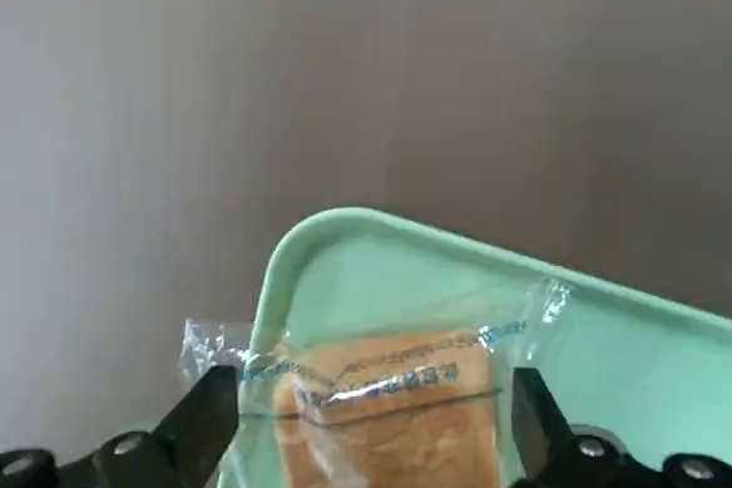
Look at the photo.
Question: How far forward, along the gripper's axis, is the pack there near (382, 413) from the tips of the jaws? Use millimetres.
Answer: 18 millimetres

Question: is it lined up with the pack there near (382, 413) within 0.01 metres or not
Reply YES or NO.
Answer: NO

